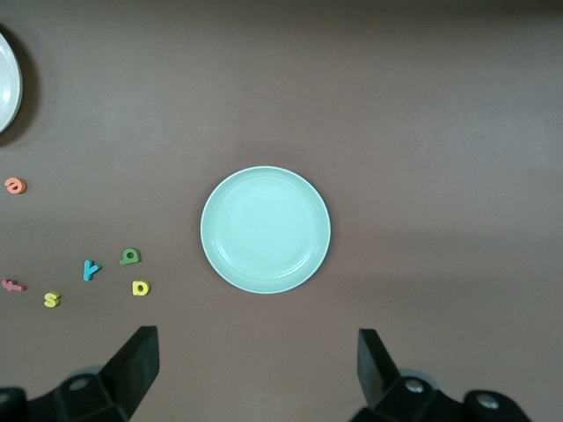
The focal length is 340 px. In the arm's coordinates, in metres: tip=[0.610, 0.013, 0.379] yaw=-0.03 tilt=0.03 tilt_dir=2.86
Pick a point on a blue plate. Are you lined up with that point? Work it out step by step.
Blue plate: at (265, 219)
Where the gripper would land: (281, 224)
Offset right in the picture ≈ -0.026 m
Offset up in the picture ≈ 0.008 m
Picture right, in the arm's axes = (cos(yaw), sin(yaw)) = (cos(-0.03), sin(-0.03)) = (1.000, -0.030)
Picture up, in the arm's axes = (-sin(yaw), cos(yaw)) = (0.030, 1.000)
Move = offset right × picture right + offset up × picture up = -0.026 × (1.000, -0.030) + 0.008 × (0.030, 1.000) = (-0.026, 0.009) m
Target = tip + move = (0.610, 0.013) + (-0.026, 0.009) = (0.584, 0.022) m
Length of the move = √((-0.026)² + 0.009²) = 0.028 m
Lined up (within 0.02 m)? 0.028 ≥ 0.02, so no
